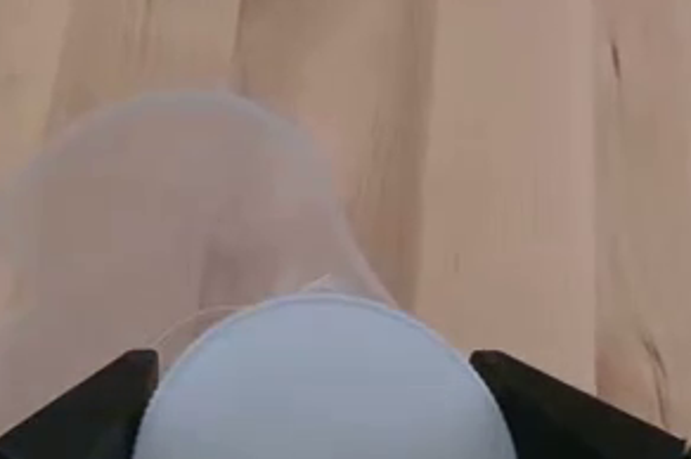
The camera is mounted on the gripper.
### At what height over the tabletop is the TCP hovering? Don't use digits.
Sixty-six millimetres

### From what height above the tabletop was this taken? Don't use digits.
One hundred seventy-six millimetres

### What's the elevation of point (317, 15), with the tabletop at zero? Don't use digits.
Zero millimetres

